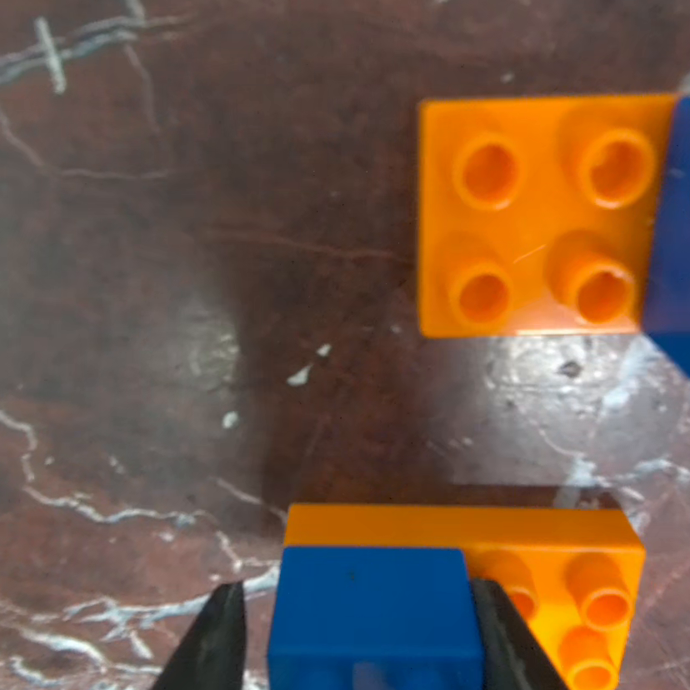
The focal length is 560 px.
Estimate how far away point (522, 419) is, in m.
0.100
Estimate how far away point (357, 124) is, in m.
0.083
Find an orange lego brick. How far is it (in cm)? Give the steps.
Pixel: (540, 174)
Edges: (545, 97), (551, 333)
Size in pixels = sqrt((551 - 545)^2 + (333 - 97)^2) = 236 px
Physical size: about 3.1 cm
Distance = focal length * physical size / size in pixels = 560 * 3.1 / 236 = 7.4 cm
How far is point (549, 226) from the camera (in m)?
0.076
